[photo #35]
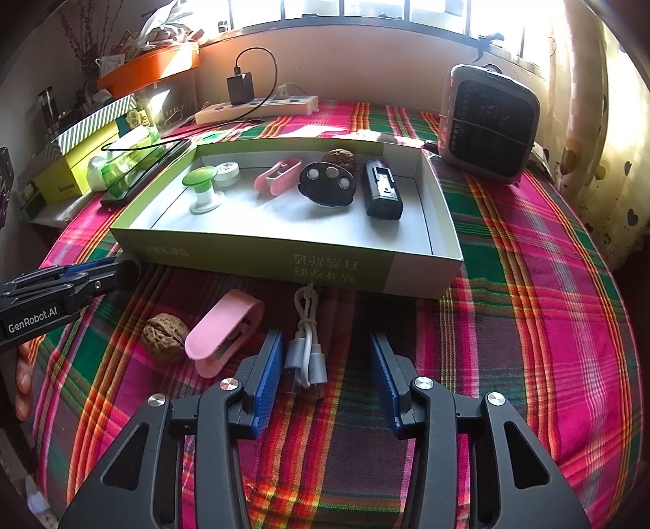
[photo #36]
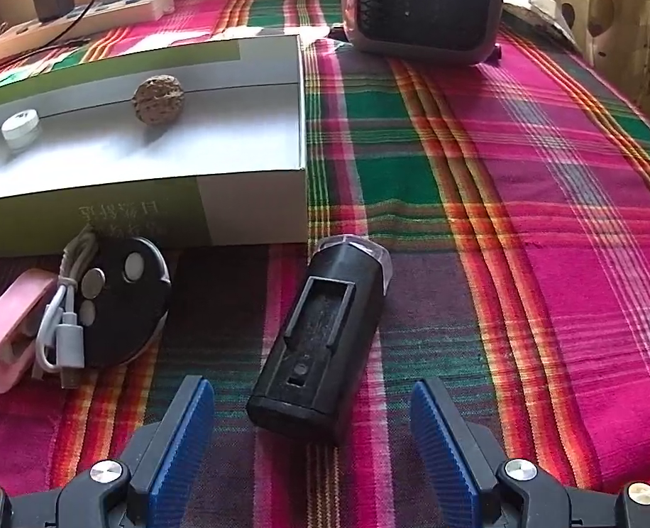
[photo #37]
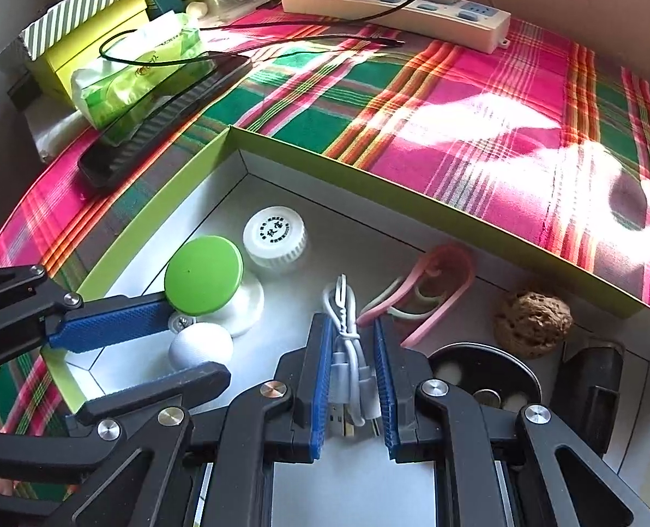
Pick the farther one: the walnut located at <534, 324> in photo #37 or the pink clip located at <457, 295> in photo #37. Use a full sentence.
Comparing the pink clip located at <457, 295> in photo #37 and the walnut located at <534, 324> in photo #37, the more distant object is the pink clip.
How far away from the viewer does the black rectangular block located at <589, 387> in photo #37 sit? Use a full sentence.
From the look of it, the black rectangular block located at <589, 387> in photo #37 is 8.6 cm from the camera.
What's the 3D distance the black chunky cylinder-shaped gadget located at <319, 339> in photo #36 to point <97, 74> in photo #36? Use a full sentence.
In the real scene, the black chunky cylinder-shaped gadget located at <319, 339> in photo #36 and point <97, 74> in photo #36 are separated by 24.3 cm, point to point.
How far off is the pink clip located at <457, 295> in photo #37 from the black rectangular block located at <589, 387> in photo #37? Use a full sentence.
The pink clip located at <457, 295> in photo #37 lies at a distance from the black rectangular block located at <589, 387> in photo #37 of about 6.3 cm.
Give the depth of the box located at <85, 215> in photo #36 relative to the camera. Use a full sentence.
From where the picture was taken, the box located at <85, 215> in photo #36 is about 15.2 cm away.
